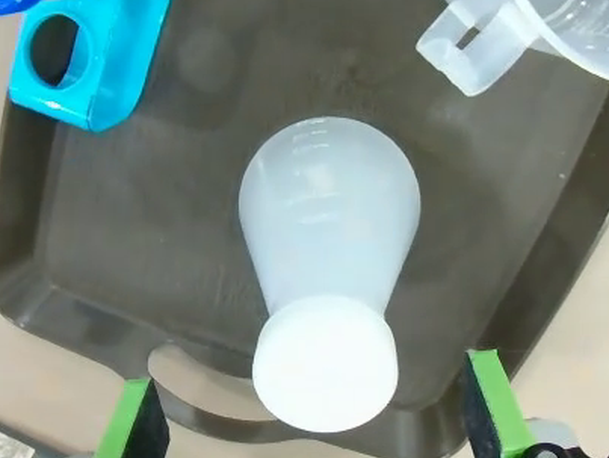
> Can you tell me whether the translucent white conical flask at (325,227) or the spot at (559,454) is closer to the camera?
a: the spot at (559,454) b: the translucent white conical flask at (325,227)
a
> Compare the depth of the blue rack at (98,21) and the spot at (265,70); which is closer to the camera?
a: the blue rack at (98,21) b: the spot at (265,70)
a
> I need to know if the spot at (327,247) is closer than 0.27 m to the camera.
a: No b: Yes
b
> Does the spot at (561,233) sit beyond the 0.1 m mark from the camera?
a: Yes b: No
a
